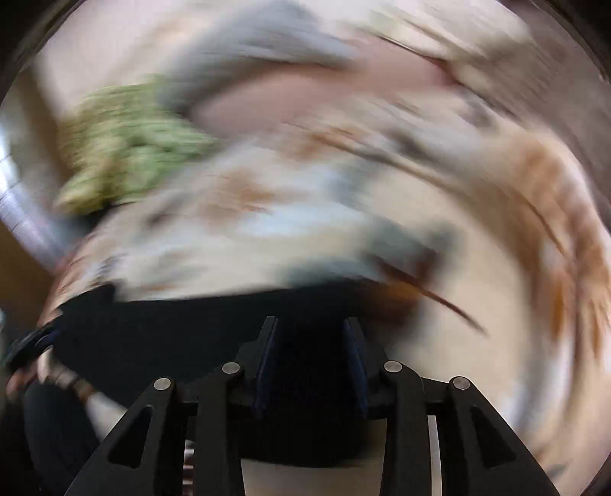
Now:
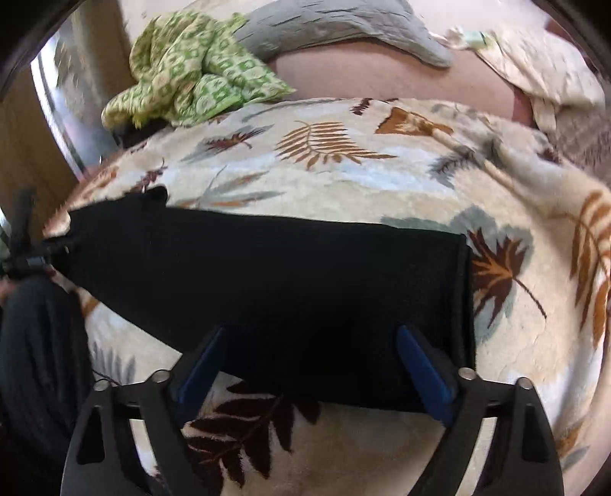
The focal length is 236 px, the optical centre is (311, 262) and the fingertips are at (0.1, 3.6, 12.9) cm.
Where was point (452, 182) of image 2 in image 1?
[364, 202]
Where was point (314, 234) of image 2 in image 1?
[228, 308]
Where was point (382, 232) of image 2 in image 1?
[280, 297]
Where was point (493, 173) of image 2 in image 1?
[410, 168]
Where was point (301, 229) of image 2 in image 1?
[219, 306]
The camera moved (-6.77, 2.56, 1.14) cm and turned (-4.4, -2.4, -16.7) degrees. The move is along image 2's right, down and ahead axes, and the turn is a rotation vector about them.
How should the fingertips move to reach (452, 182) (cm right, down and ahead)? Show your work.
Same point in image 1: (364, 202)
Lens distortion: too large to triangulate
Estimated depth: about 20.2 cm
Right of the camera: about 14.6 cm
Down from the camera: about -8.3 cm
Offset = (right, down, depth) - fingertips = (14.6, -8.3, 20.2) - (0.1, 3.6, 12.9) = (14.5, -11.9, 7.3) cm
Between the fingers? no
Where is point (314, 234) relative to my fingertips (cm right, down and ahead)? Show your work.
Same point in image 1: (228, 308)
Lens distortion: too large to triangulate
Estimated depth: about 15.4 cm
Right of the camera = (x - centre x) * depth / focal length = (314 - 311) * 15.4 / 236 = 0.2 cm
Down from the camera = (y - centre y) * depth / focal length = (234 - 262) * 15.4 / 236 = -1.8 cm
Offset = (right, down, depth) - fingertips = (0.2, -1.8, 15.4) - (0.1, 3.6, 12.9) = (0.1, -5.4, 2.5) cm
Between the fingers? no
